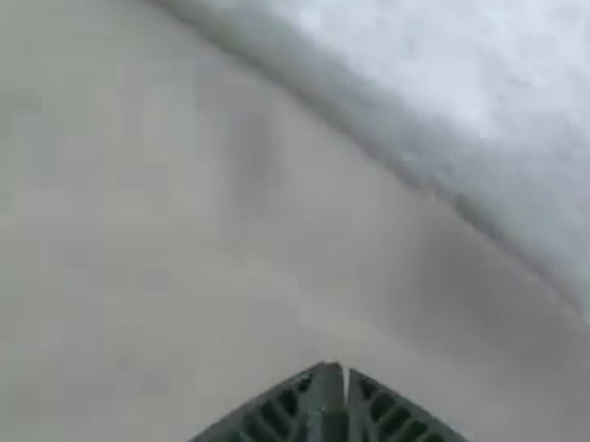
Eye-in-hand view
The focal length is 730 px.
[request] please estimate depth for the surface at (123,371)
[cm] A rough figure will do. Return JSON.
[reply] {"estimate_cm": 19}
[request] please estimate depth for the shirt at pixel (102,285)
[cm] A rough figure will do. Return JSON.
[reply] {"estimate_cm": 18}
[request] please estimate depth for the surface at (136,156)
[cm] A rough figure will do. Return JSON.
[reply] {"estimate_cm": 18}
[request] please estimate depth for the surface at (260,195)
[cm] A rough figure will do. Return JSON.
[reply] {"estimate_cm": 18}
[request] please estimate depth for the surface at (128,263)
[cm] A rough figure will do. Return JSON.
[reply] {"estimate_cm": 18}
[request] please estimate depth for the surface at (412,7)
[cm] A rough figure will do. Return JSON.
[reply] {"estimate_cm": 16}
